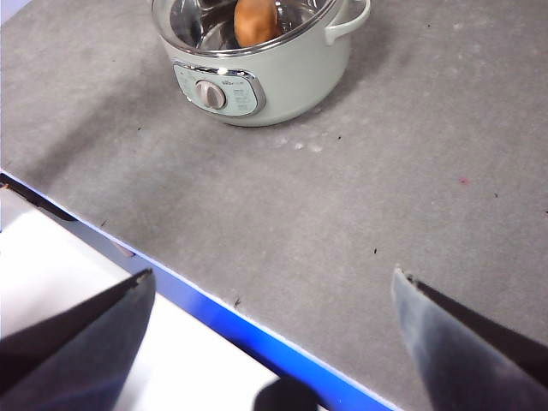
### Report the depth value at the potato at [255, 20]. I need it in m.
The distance between the lens and the potato at [255, 20] is 0.495 metres.

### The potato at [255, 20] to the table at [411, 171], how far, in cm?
Straight-line distance, the potato at [255, 20] to the table at [411, 171]: 27.3 centimetres.

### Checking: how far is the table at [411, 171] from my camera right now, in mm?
In this image, the depth of the table at [411, 171] is roughly 461 millimetres.

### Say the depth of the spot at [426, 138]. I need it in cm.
The spot at [426, 138] sits 48.0 centimetres from the camera.

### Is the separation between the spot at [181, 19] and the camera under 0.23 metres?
No

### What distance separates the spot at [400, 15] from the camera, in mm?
The z-distance from the camera to the spot at [400, 15] is 596 millimetres.

